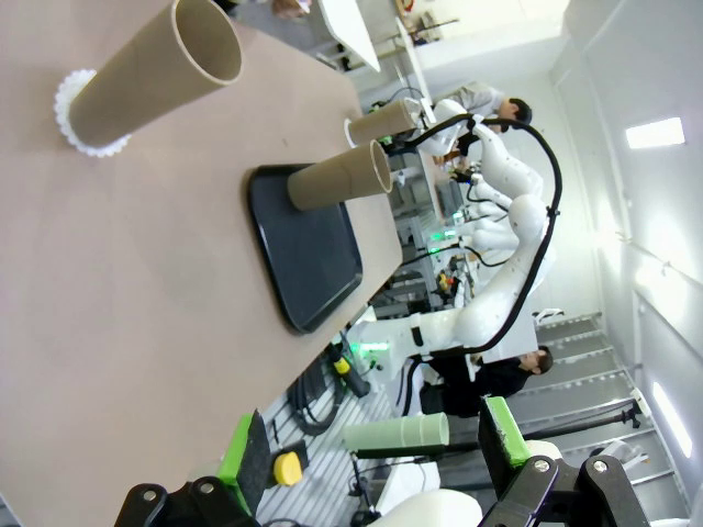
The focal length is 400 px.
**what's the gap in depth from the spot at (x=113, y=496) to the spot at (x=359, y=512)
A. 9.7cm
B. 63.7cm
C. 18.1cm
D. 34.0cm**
B. 63.7cm

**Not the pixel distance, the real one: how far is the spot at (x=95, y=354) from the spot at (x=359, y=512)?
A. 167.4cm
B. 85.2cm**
B. 85.2cm

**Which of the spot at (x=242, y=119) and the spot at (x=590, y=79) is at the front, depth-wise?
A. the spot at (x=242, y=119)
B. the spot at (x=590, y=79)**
A. the spot at (x=242, y=119)

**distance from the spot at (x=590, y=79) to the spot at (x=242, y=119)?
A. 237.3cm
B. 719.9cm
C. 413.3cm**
C. 413.3cm

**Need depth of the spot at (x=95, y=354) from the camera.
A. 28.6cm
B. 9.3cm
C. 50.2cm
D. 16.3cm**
A. 28.6cm

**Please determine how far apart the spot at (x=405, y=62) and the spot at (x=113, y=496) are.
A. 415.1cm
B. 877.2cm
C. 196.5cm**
A. 415.1cm

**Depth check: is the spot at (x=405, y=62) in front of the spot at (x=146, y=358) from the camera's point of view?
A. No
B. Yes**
A. No

